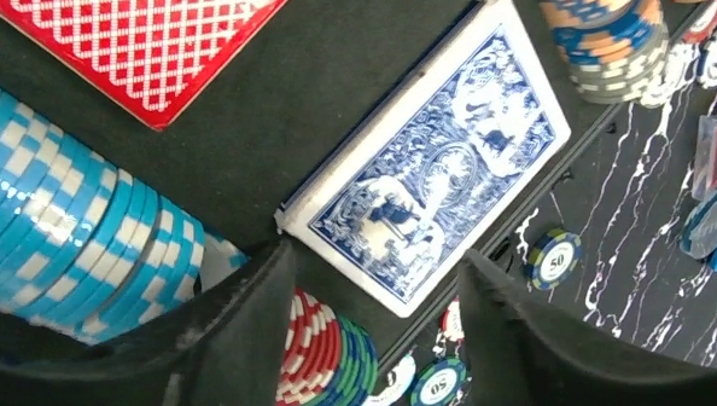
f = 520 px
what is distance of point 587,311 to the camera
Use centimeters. about 36.9 centimeters
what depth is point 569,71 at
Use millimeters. about 177 millimeters
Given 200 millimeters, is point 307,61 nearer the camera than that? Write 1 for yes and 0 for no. 1
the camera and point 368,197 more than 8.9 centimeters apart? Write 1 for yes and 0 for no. 1
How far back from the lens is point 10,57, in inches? about 4.0 inches
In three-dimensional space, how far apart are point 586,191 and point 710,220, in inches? about 6.2 inches
